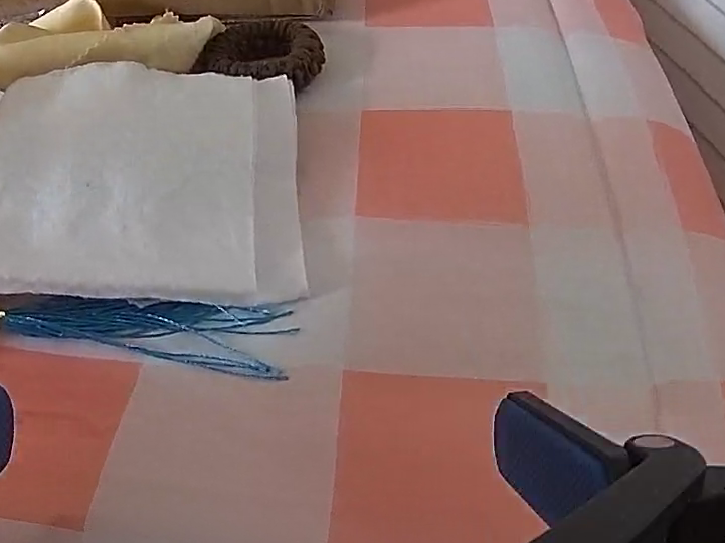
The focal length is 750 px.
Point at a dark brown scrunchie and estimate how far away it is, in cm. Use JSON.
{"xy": [267, 49], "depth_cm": 29.8}
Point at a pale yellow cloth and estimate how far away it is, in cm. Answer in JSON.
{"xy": [92, 44], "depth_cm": 27.2}
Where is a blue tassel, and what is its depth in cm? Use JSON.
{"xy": [152, 331], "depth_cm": 21.2}
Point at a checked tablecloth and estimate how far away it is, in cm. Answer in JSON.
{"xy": [443, 165], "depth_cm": 24.9}
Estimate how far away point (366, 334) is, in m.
0.205
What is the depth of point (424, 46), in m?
0.299
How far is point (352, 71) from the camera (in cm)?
29.1
